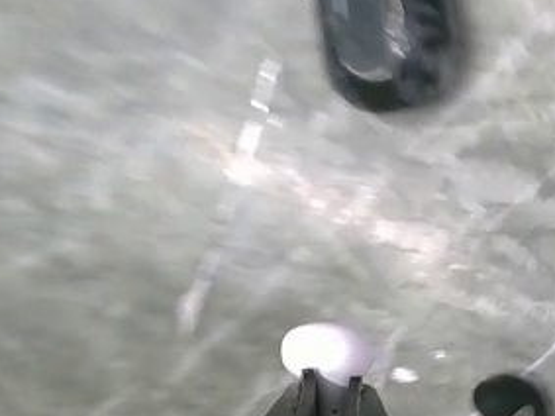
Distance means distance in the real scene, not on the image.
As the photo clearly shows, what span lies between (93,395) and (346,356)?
0.690 feet

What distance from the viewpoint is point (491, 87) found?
0.773 ft

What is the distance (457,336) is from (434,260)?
0.087ft

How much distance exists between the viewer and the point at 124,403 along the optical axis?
0.319 meters

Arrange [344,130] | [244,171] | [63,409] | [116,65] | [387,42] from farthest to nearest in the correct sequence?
1. [63,409]
2. [116,65]
3. [244,171]
4. [344,130]
5. [387,42]

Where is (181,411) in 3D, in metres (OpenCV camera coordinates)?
(-0.038, 0.081, 0.306)

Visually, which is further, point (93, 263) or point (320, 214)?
point (93, 263)

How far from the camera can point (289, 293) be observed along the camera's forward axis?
277mm

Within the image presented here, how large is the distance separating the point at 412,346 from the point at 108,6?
16.6cm

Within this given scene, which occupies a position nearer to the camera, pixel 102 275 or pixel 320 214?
pixel 320 214

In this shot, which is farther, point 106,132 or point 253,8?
point 106,132

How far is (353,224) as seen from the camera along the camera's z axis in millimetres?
262

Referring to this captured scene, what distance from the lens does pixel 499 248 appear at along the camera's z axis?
239 mm

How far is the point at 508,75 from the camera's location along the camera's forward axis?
0.764ft

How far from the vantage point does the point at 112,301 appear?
31.6cm

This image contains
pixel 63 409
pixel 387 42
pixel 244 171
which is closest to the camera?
pixel 387 42

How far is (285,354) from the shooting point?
0.149 m

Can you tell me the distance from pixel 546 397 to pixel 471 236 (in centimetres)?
5.7

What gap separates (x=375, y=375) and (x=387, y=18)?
118mm

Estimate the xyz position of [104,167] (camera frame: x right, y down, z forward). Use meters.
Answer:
(-0.066, -0.015, 0.310)

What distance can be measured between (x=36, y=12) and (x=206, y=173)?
0.314 feet

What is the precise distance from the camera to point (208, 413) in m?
0.299

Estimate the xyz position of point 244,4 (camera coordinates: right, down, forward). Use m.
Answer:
(-0.010, -0.068, 0.274)
